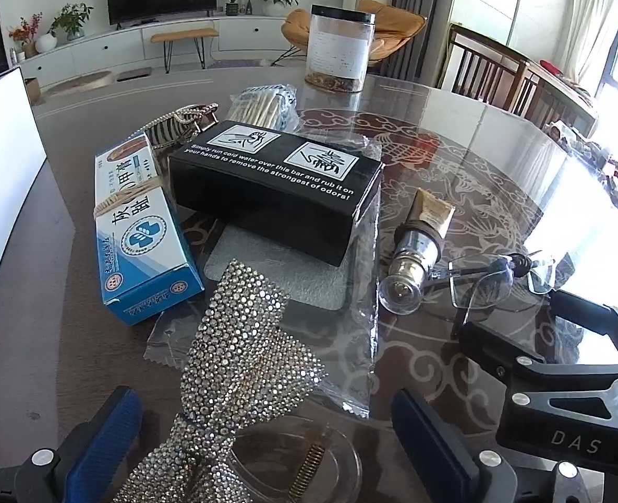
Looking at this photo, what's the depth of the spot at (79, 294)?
134 millimetres.
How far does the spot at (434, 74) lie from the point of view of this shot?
2151 millimetres.
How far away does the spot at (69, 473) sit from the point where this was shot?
46 millimetres.
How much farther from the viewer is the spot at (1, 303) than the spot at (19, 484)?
83 millimetres.
